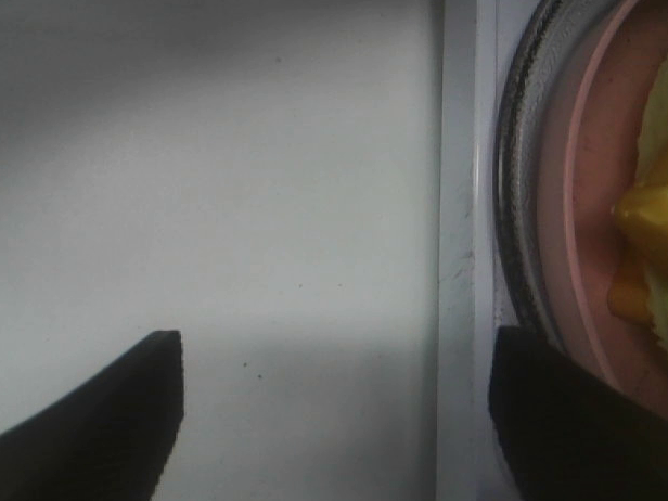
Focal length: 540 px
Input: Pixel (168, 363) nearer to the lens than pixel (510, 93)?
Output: Yes.
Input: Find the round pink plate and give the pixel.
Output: (580, 203)
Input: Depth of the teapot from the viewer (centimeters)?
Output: Not in frame.
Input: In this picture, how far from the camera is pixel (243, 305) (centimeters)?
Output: Approx. 22.8 centimeters.
